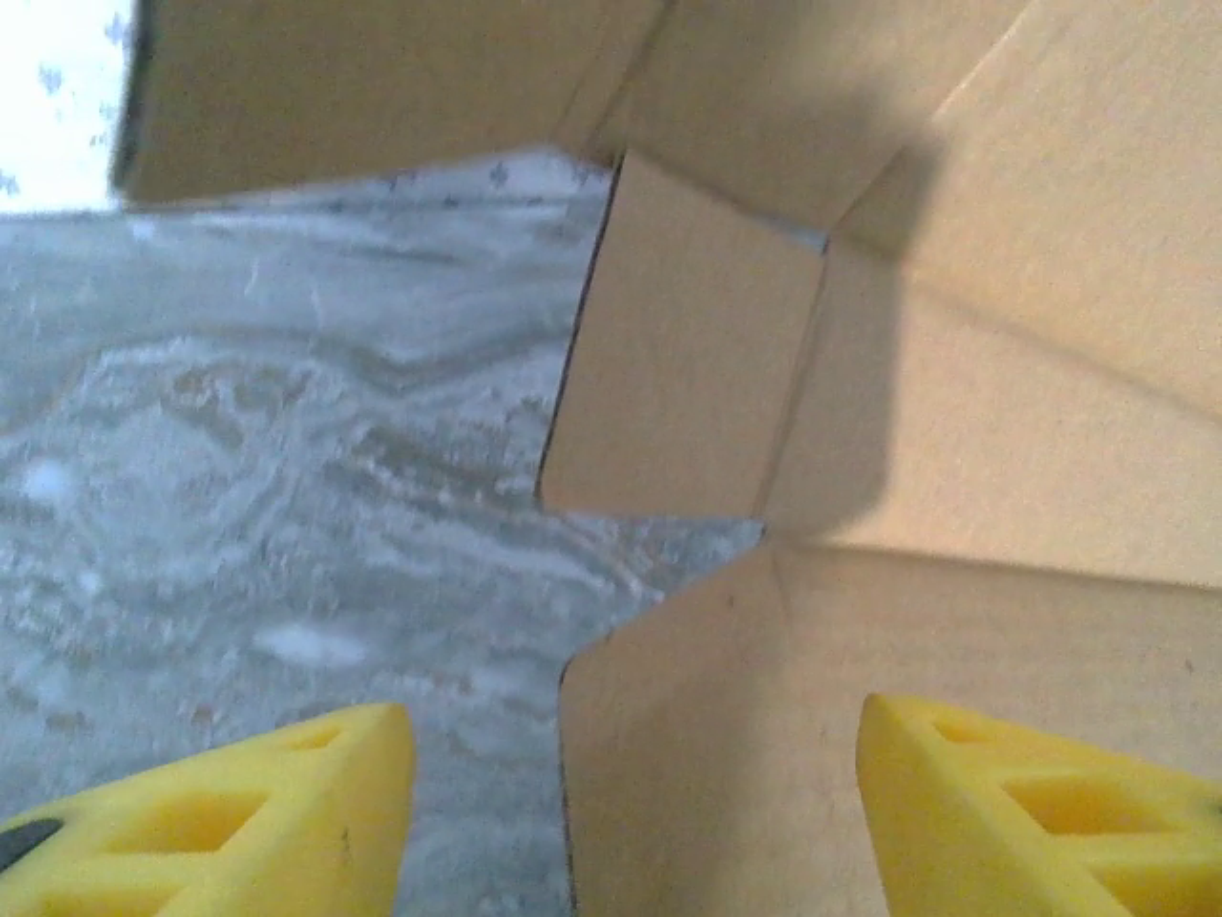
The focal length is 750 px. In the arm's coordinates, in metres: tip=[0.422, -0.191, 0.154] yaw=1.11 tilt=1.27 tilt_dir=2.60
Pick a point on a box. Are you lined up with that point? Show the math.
Box: pixel (961, 402)
Going straight down, the gripper lands: below the picture
Offset right in the picture ≈ 0.060 m
Offset up in the picture ≈ 0.066 m
Picture right, in the arm's axes = (cos(yaw), sin(yaw)) = (cos(1.11), sin(1.11)) = (0.445, 0.896)
Picture up, in the arm's axes = (-sin(yaw), cos(yaw)) = (-0.896, 0.445)
Move = offset right × picture right + offset up × picture up = 0.060 × (0.445, 0.896) + 0.066 × (-0.896, 0.445) = (-0.032, 0.083) m
Goal = tip + move = (0.422, -0.191) + (-0.032, 0.083) = (0.390, -0.108) m
Distance to move = √((-0.032)² + 0.083²) = 0.089 m
Lined up (within 0.02 m)? 0.089 ≥ 0.02, so no
